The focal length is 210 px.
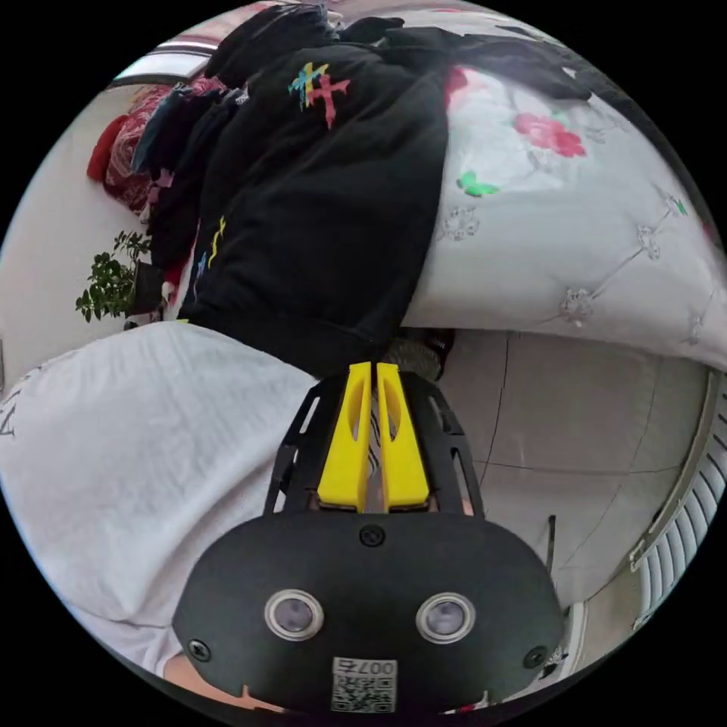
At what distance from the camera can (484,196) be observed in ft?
0.48

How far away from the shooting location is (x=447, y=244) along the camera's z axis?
0.589 ft

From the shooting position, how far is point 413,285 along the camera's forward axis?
0.677 feet

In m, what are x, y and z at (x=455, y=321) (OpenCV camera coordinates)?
(0.108, -0.057, 0.229)

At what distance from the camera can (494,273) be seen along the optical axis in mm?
169

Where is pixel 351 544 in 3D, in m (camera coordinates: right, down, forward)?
(-0.003, 0.042, 0.041)

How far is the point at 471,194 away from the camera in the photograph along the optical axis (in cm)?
15.3

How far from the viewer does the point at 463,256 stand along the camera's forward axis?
176mm

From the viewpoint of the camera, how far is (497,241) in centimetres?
15.5

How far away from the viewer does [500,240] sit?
153 millimetres

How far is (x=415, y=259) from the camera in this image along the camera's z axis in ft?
0.63
